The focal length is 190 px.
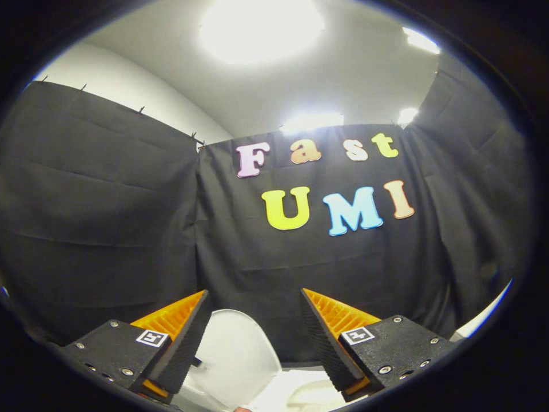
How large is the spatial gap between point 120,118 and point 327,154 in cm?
158.3

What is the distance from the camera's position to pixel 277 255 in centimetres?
114.8

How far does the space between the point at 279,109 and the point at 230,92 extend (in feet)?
3.040

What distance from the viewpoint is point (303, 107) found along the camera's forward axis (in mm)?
2833

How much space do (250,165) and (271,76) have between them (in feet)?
6.131

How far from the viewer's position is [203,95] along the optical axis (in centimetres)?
225.4

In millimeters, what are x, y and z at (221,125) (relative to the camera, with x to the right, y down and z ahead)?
(-952, -1720, 3080)

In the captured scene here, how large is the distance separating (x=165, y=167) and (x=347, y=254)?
1394 millimetres

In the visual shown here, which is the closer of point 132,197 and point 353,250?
point 132,197

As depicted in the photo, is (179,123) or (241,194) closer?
(241,194)

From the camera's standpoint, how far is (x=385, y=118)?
296.4cm

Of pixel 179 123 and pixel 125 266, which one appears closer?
pixel 125 266

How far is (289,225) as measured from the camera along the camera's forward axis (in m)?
1.230

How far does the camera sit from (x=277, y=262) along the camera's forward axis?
1.129 meters

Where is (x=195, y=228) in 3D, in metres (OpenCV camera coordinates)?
(-0.546, 0.173, 1.209)

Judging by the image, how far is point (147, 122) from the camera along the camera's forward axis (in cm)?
106.3

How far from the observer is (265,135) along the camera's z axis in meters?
1.612
